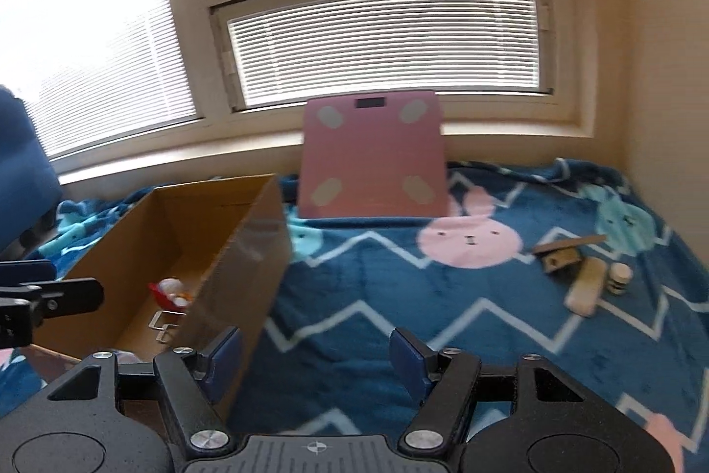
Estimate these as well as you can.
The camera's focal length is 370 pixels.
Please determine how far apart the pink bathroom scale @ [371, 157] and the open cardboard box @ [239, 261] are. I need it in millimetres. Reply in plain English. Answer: A string stretched from the pink bathroom scale @ [371, 157] to the open cardboard box @ [239, 261] would measure 352 mm.
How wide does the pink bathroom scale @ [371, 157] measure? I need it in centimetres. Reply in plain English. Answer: To fit around the pink bathroom scale @ [371, 157], the fingers should spread 25.6 cm.
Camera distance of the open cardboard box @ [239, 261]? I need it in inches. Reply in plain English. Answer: The distance from the camera to the open cardboard box @ [239, 261] is 14.7 in.
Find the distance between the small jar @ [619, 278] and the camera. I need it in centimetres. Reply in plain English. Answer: From the viewpoint of this photo, the small jar @ [619, 278] is 33.9 cm away.
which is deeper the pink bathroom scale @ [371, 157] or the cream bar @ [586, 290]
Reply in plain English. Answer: Of the pink bathroom scale @ [371, 157] and the cream bar @ [586, 290], the camera is farther from the pink bathroom scale.
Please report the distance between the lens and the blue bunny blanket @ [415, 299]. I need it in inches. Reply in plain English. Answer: Relative to the camera, the blue bunny blanket @ [415, 299] sits at a depth of 16.9 in.
